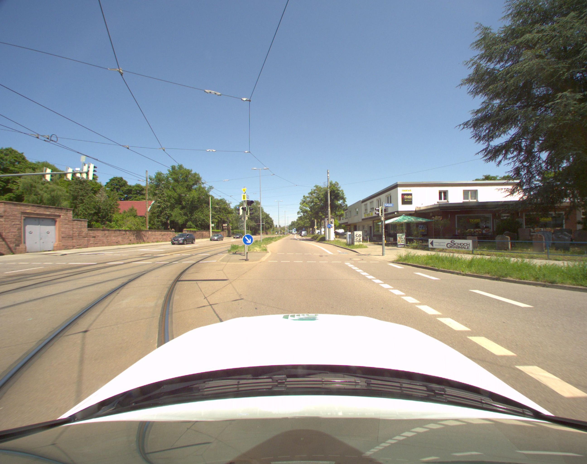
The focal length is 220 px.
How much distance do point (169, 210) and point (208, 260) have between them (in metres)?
39.4

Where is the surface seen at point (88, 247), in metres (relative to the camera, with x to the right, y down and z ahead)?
(-21.60, 1.68, 22.67)

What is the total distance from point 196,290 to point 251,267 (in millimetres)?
4065

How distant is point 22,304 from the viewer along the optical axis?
522 centimetres

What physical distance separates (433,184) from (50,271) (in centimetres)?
3165

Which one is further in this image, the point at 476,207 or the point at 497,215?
the point at 476,207

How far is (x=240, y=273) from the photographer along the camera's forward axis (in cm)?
855

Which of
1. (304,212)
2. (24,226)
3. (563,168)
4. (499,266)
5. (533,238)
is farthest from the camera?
(304,212)

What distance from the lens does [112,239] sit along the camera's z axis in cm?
2564

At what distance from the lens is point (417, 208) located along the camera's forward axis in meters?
25.0

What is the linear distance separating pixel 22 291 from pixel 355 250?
56.3ft

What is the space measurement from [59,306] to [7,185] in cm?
8087

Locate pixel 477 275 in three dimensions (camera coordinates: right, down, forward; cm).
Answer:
(652, 161, 798)

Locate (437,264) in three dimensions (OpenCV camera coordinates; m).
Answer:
(6.16, 1.47, 9.65)

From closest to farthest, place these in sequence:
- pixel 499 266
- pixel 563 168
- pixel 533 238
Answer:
pixel 499 266
pixel 533 238
pixel 563 168

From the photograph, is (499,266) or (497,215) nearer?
(499,266)

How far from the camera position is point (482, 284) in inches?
263

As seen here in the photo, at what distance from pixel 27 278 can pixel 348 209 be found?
152 feet

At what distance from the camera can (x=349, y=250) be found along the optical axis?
62.3 ft

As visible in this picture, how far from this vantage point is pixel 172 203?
2177 inches

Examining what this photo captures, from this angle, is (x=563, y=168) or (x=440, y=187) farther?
(x=440, y=187)

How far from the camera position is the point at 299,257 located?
14106mm

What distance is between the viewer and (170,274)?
28.0ft
